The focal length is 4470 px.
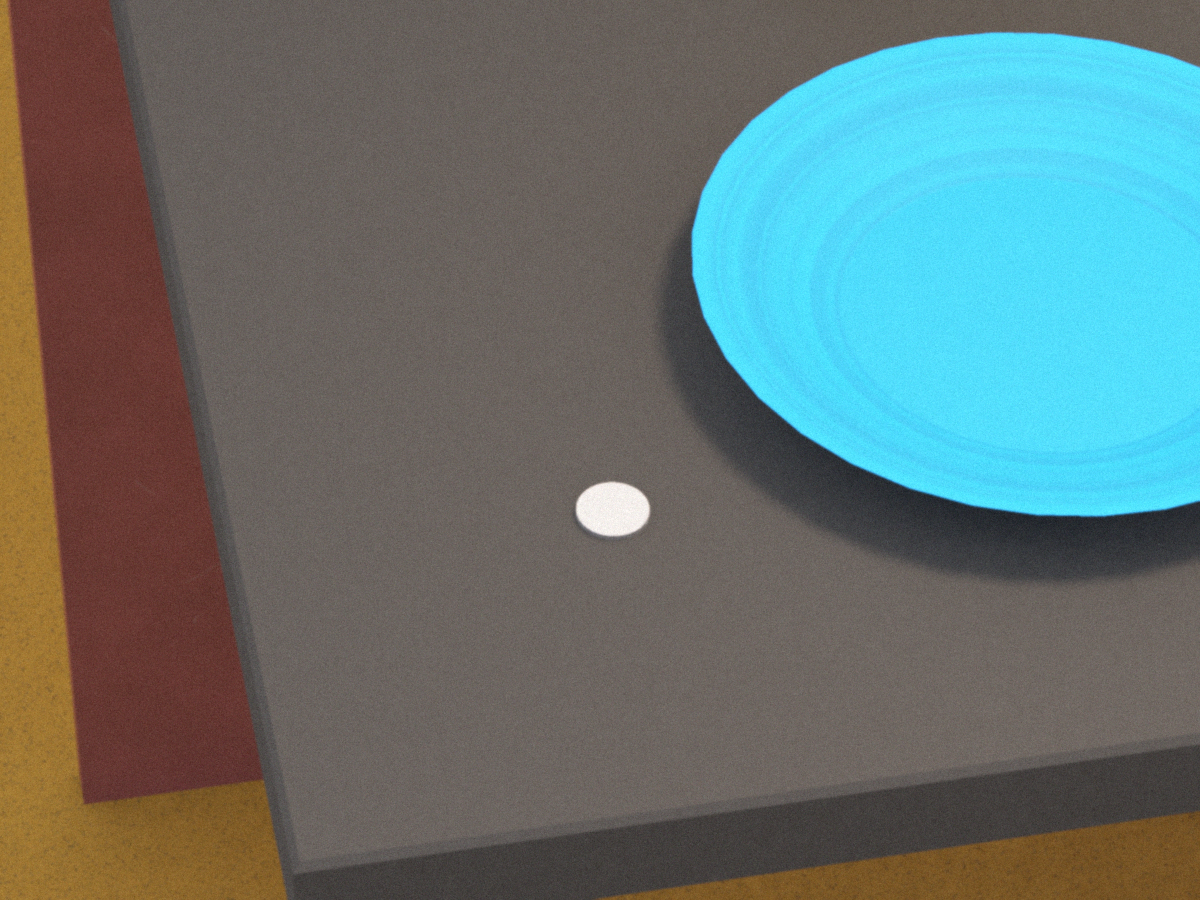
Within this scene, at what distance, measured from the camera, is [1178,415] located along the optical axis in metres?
1.166

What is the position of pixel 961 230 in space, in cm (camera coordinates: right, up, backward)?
(9.8, 6.0, -121.4)

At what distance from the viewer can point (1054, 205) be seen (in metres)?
1.222

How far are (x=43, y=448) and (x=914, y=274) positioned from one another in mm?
1180

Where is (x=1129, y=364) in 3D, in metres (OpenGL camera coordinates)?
(0.140, 0.023, -1.179)

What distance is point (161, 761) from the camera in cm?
214.0

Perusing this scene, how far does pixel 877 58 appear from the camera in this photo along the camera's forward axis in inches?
48.68

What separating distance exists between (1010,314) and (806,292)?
5.5 cm

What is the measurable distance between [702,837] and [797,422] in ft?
0.385

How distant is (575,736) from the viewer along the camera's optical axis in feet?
3.571

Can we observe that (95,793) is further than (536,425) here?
Yes

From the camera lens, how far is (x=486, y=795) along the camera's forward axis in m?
1.075

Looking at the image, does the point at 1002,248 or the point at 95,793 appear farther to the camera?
the point at 95,793

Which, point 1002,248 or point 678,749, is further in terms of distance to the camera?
point 1002,248

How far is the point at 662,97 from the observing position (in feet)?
4.123

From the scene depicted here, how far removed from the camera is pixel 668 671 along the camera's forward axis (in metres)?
1.104

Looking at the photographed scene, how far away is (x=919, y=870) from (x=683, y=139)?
94.3 centimetres
